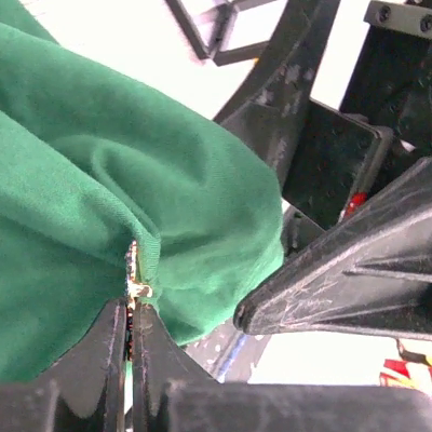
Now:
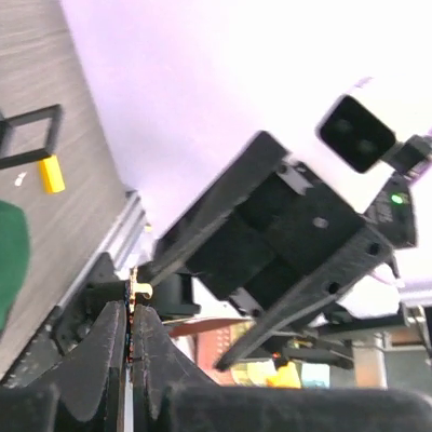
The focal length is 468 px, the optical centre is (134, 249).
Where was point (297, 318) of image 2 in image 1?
moved
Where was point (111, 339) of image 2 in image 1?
on the gripper
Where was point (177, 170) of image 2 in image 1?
hidden
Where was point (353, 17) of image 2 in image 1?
out of view
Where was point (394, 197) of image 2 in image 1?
out of view
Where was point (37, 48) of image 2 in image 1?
out of view
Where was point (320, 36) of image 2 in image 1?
out of view
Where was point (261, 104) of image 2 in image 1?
out of view
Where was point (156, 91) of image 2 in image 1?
out of view
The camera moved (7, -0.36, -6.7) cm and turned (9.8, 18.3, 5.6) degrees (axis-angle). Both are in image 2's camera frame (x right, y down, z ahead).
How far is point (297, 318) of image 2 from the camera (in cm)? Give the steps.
Match in image 1: it moved, so can't triangulate
Estimated depth ≈ 25.5 cm
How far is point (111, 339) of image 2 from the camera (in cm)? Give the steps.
Match in image 1: it moves with the camera, so can't triangulate
Estimated depth ≈ 10.3 cm
